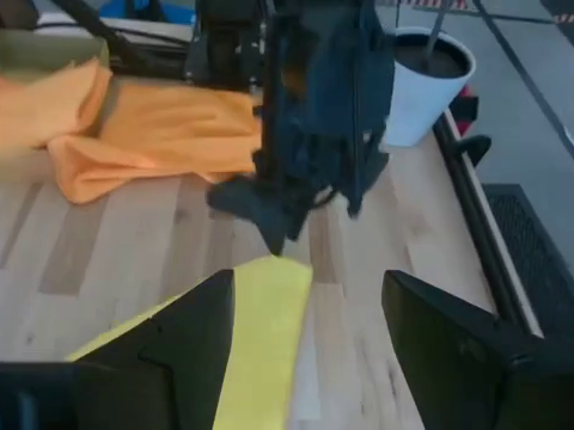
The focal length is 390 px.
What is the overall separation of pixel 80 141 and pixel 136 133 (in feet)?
0.343

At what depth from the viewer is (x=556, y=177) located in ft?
6.376

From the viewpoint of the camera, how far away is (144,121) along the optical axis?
0.576 meters

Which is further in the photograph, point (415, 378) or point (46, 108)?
point (46, 108)

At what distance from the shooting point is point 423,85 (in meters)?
0.522

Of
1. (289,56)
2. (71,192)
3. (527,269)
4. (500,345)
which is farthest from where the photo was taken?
(527,269)

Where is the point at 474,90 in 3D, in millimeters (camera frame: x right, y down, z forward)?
(1101, -738, 2321)

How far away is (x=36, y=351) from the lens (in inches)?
14.83

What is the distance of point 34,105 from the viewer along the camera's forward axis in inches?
19.29

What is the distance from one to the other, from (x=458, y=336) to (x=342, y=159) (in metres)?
0.253

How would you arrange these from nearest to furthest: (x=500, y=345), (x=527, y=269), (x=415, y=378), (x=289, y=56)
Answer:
1. (x=500, y=345)
2. (x=415, y=378)
3. (x=289, y=56)
4. (x=527, y=269)

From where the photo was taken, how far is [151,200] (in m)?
0.506

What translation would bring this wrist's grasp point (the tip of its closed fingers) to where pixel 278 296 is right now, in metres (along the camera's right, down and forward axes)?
(-0.017, 0.075, 0.338)

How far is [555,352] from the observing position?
0.063m

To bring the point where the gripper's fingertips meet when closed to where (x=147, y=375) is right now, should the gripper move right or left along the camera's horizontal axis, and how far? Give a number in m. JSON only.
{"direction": "left", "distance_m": 0.025}

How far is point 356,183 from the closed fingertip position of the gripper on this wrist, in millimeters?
207

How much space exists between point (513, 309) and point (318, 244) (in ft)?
0.796

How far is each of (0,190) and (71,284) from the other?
0.179m

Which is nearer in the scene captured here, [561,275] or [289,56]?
[289,56]

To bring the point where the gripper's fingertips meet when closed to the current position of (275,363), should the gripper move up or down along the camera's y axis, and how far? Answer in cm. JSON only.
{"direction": "down", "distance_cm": 13.7}

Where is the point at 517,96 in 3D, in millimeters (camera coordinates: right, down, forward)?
(1366, -708, 2344)

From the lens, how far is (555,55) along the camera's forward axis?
2710mm

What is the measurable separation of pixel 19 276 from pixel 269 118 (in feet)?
1.104

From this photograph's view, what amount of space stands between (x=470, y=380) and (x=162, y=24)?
0.839 metres

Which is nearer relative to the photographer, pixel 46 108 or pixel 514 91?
pixel 46 108

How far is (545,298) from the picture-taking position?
2.679 ft

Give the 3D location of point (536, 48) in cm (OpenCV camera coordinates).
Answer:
(172.8, -115.9, 273.9)
